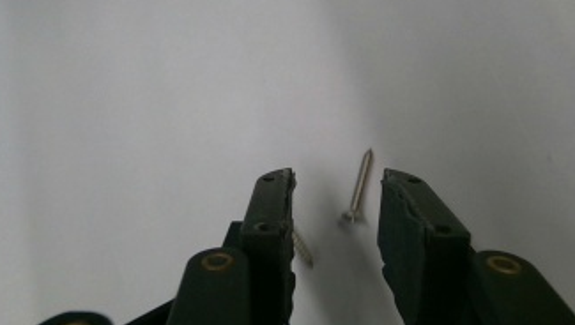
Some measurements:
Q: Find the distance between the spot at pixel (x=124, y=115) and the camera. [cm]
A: About 14 cm
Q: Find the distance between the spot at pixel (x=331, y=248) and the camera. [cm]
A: About 12 cm
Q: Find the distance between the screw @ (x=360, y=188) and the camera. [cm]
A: About 12 cm
